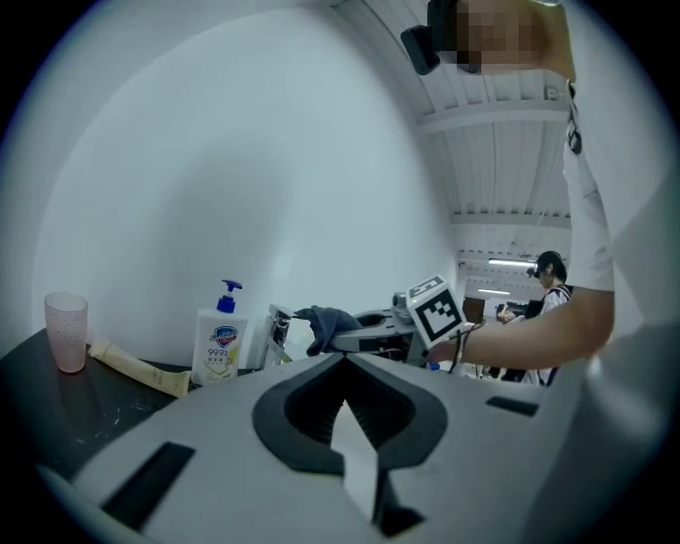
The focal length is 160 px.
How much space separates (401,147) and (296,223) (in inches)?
40.37

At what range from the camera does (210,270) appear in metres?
0.272

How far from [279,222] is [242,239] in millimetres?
102

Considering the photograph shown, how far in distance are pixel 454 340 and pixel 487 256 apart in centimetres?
477.2

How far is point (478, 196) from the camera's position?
208.7 centimetres

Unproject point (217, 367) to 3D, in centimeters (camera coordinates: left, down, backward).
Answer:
(21.9, 16.5, -21.2)

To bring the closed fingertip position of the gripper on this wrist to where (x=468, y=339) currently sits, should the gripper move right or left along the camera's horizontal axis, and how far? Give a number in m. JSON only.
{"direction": "right", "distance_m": 0.182}

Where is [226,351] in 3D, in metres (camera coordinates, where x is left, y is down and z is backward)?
(0.202, 0.138, -0.226)

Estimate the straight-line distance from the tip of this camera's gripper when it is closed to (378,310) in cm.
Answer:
17.8

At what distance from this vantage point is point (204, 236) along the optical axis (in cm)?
25.7

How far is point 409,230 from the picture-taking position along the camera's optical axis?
998 mm

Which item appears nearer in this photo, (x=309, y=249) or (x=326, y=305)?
(x=309, y=249)

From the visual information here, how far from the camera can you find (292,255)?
412mm

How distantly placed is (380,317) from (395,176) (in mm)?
886

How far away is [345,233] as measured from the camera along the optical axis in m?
0.553

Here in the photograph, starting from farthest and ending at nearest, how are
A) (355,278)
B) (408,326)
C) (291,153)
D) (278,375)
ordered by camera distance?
(355,278)
(291,153)
(408,326)
(278,375)

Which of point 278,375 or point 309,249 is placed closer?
point 278,375

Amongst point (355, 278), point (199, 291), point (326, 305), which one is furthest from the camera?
point (355, 278)

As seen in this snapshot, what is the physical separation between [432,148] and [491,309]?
5115 millimetres

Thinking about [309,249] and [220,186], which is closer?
[220,186]

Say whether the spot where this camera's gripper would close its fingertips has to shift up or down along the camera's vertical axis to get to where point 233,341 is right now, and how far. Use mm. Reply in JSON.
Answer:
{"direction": "down", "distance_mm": 69}

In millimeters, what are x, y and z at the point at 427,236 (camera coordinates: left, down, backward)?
(-758, -321, -1330)

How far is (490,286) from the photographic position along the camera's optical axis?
4.244 meters

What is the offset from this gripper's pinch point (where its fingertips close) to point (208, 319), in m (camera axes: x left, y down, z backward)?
(0.222, 0.022, -0.096)

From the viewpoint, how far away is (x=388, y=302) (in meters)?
0.825

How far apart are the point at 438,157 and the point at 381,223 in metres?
2.121

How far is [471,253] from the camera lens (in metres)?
3.579
